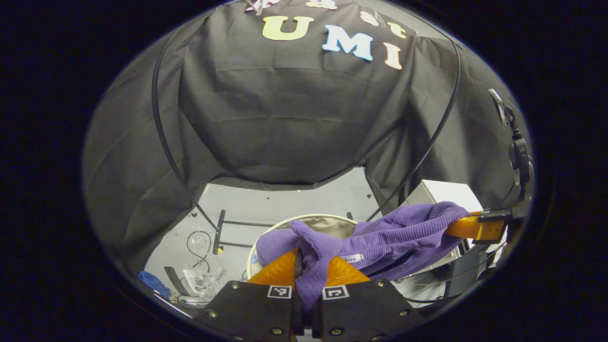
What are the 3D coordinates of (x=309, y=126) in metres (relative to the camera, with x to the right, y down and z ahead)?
(0.040, -0.365, 0.984)

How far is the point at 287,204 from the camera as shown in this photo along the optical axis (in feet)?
4.053

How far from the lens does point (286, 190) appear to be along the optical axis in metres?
1.326

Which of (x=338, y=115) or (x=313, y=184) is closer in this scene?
(x=338, y=115)

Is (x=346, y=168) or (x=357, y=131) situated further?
(x=346, y=168)

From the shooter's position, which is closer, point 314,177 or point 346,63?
point 346,63

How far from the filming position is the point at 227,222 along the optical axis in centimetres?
106.6

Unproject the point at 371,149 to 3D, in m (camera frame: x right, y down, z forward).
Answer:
(0.585, -0.237, 1.206)

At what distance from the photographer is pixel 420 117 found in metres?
0.817

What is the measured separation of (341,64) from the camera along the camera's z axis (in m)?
0.678

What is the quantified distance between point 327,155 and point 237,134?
0.702 meters

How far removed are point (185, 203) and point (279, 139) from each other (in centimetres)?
104.2

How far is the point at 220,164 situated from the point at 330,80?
107.2cm

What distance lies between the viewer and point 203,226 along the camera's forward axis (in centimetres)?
101.4

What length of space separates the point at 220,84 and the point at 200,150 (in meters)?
0.558

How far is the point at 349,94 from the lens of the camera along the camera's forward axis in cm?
83.8

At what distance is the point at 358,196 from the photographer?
1.306m

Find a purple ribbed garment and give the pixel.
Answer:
(380, 235)
